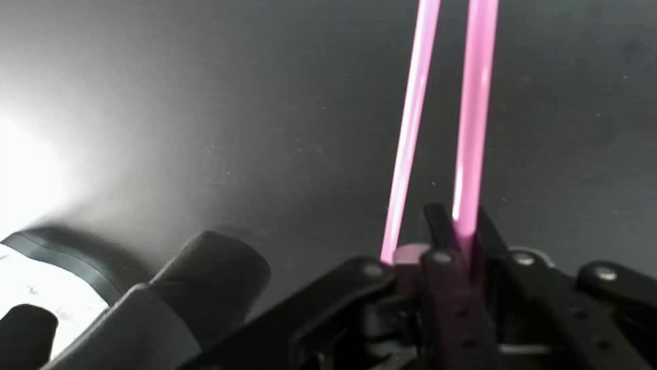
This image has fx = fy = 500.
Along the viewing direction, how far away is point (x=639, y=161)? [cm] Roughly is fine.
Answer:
Approx. 34 cm.
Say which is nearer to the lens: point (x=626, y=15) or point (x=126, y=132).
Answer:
Point (x=626, y=15).
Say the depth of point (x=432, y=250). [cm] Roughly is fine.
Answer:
Approx. 13 cm.
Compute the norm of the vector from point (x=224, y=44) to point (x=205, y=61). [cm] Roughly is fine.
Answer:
Approx. 2 cm.
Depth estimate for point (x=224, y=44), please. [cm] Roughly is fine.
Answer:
Approx. 37 cm.
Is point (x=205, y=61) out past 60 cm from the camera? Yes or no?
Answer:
No.
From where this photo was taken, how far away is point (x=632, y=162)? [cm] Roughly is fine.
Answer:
Approx. 34 cm.
